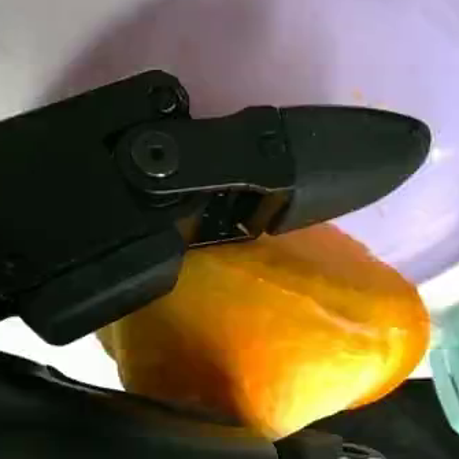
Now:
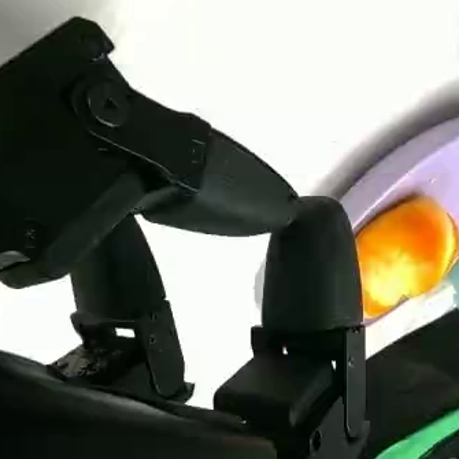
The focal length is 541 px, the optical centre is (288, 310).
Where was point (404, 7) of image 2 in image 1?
out of view
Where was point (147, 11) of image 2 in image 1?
out of view
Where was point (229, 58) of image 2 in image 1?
out of view
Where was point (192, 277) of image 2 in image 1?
out of view
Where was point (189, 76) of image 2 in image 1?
out of view
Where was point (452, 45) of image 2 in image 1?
out of view
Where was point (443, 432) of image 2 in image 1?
out of view
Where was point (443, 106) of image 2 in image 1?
out of view
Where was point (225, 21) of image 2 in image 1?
out of view
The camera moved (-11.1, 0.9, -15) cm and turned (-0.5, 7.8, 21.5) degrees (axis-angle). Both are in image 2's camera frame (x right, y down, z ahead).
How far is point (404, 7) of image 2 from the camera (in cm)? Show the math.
Match in image 1: out of view, so can't triangulate
Depth ~ 21.2 cm
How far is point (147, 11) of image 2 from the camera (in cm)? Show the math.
Match in image 1: out of view, so can't triangulate
Depth ~ 15.2 cm
